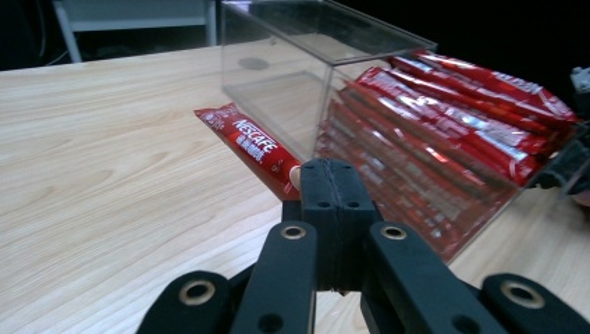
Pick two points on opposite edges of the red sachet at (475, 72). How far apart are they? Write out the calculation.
Actual size ≈ 13.3 cm
Edges: (421, 51), (570, 110)
Size in pixels = √((570 - 421)² + (110 - 51)²) = 160 px
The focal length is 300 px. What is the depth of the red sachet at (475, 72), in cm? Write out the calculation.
Distance from the camera = focal length × actual size / size in pixels = 300 × 13.3 / 160 = 24.9 cm
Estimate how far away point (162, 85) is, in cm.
38.6
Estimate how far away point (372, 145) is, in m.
0.243
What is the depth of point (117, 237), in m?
0.215
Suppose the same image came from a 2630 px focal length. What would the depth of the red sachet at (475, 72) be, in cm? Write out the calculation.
Distance from the camera = focal length × actual size / size in pixels = 2630 × 13.3 / 160 = 218.6 cm
